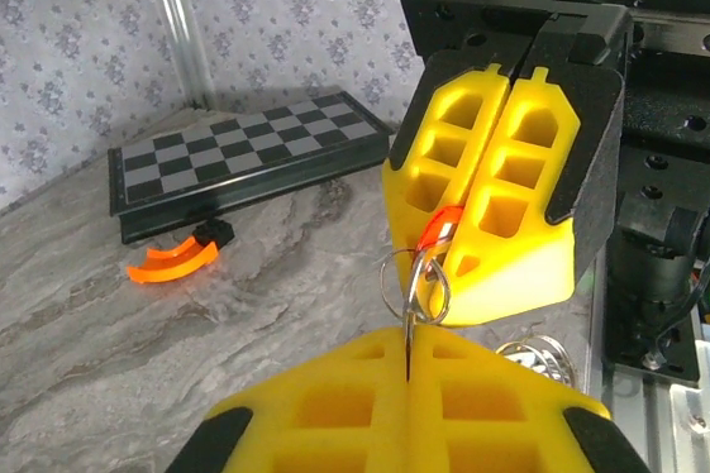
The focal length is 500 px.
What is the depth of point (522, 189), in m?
0.117
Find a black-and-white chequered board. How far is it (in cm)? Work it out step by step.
Location: (162, 167)
Edge pixels: (111, 182), (366, 111)
Size in pixels = sqrt((366 - 111)**2 + (182 - 111)**2) = 265 px
Real size ~ 34.8 cm
Distance = focal length * real size / size in pixels = 500 * 34.8 / 265 = 65.7 cm
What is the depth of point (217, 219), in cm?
56.3
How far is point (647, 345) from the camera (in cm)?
39.6
